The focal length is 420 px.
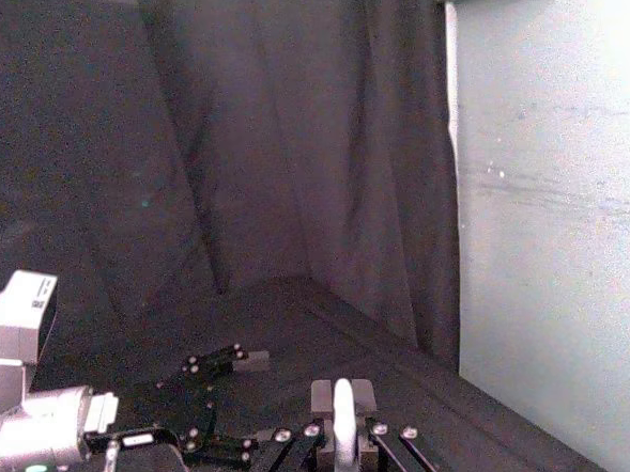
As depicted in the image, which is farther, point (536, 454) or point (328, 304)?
point (328, 304)

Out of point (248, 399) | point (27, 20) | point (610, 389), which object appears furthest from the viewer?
point (610, 389)

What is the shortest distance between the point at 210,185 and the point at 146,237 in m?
0.15

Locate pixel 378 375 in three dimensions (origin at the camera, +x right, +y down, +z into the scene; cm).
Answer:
(8.1, 17.8, 53.7)

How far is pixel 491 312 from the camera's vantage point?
0.84 metres

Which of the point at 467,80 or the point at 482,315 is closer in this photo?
the point at 467,80

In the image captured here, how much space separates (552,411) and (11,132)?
1020 millimetres

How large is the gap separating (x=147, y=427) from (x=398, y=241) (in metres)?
0.64

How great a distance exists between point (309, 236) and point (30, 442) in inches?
24.14

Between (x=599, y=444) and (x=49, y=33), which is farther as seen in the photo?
(x=599, y=444)

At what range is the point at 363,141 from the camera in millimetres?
807

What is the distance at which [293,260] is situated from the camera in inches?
34.47

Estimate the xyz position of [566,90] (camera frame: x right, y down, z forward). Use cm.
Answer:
(36.7, -21.3, 61.1)

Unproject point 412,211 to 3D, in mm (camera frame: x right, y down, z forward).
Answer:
(194, -48, 843)

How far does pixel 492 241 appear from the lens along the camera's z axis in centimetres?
79.5

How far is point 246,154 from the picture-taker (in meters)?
0.77

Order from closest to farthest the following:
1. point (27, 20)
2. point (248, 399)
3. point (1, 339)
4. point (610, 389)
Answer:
1. point (1, 339)
2. point (248, 399)
3. point (27, 20)
4. point (610, 389)

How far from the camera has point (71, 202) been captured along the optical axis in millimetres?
675

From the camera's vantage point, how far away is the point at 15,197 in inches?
25.32

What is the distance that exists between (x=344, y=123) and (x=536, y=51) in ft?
1.07

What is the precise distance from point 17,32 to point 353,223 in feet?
2.06

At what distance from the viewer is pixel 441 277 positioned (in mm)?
860

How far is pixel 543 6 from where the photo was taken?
0.61 meters
